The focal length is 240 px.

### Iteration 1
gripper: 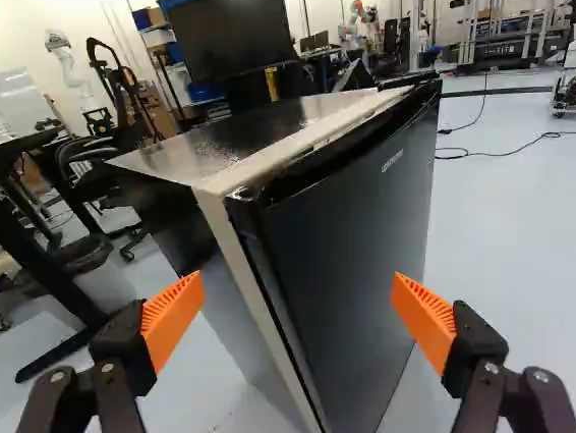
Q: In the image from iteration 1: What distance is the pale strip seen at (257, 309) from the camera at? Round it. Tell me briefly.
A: Close to 29 centimeters.
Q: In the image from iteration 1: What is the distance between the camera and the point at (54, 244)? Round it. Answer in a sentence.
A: The depth is 214 centimeters.

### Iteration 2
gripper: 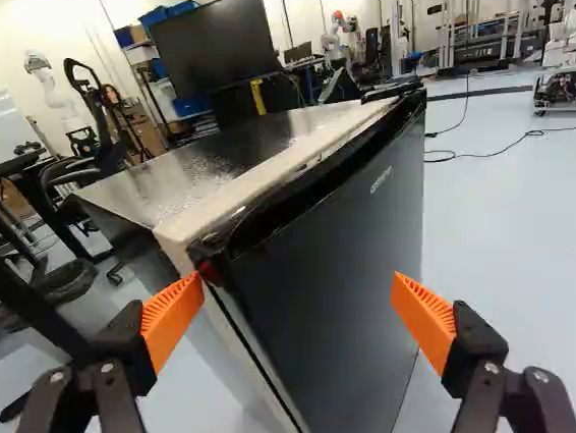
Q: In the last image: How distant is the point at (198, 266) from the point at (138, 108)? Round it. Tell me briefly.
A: Around 490 centimeters, point to point.
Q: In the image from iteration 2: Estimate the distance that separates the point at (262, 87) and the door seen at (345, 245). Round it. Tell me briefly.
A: About 488 centimeters.
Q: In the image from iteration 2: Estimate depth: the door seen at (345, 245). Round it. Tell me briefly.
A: Somewhere near 26 centimeters.
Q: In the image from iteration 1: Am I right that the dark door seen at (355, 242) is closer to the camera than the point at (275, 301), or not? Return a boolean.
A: False
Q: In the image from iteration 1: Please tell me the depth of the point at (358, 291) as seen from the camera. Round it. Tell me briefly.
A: Looks like 34 centimeters.
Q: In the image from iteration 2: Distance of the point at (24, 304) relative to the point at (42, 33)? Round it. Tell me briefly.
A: 430 centimeters
